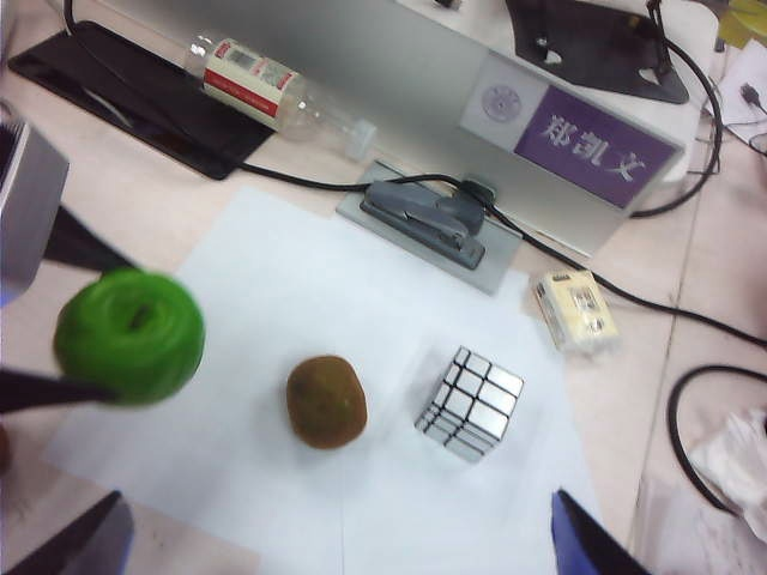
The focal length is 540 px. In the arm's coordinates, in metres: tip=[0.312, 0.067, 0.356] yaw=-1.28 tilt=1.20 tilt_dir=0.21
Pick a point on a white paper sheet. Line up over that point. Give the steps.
White paper sheet: at (360, 480)
Going straight down, the gripper lands: below the picture
Error right in the picture ≈ 0.050 m
Error up in the picture ≈ 0.104 m
Picture right, in the arm's axes = (cos(yaw), sin(yaw)) = (cos(-1.28), sin(-1.28)) = (0.287, -0.958)
Picture up, in the arm's axes = (-sin(yaw), cos(yaw)) = (0.958, 0.287)
Move = error right · picture right + error up · picture up = 0.050 · (0.287, -0.958) + 0.104 · (0.958, 0.287) = (0.114, -0.018) m
New position = tip + move = (0.312, 0.067) + (0.114, -0.018) = (0.426, 0.049) m
Distance to move = √(0.114² + (-0.018)²) = 0.115 m
Lined up to begin with (within 0.02 m)? 0.115 ≥ 0.02, so no
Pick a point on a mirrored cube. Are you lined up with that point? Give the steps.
Mirrored cube: at (470, 405)
Going straight down, the gripper lands: below the picture
Error right in the picture ≈ 0.121 m
Error up in the picture ≈ 0.147 m
Picture right, in the arm's axes = (cos(yaw), sin(yaw)) = (cos(-1.28), sin(-1.28)) = (0.287, -0.958)
Picture up, in the arm's axes = (-sin(yaw), cos(yaw)) = (0.958, 0.287)
Move = error right · picture right + error up · picture up = 0.121 · (0.287, -0.958) + 0.147 · (0.958, 0.287) = (0.176, -0.074) m
New position = tip + move = (0.312, 0.067) + (0.176, -0.074) = (0.488, -0.007) m
Distance to move = √(0.176² + (-0.074)²) = 0.191 m
Lined up (within 0.02 m)? 0.191 ≥ 0.02, so no
